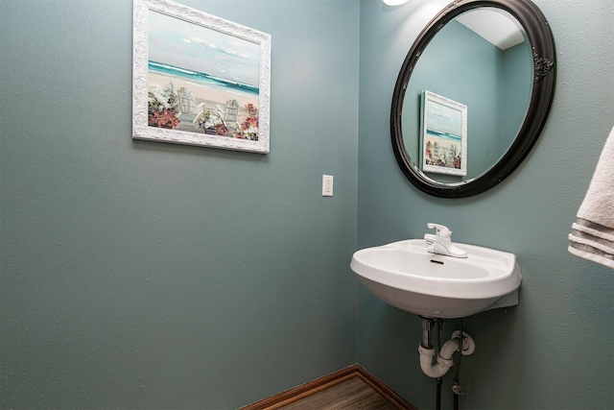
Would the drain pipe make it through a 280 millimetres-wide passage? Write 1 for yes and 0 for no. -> 1
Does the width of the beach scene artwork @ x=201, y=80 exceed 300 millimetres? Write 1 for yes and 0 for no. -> 1
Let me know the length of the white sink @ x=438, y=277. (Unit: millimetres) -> 469
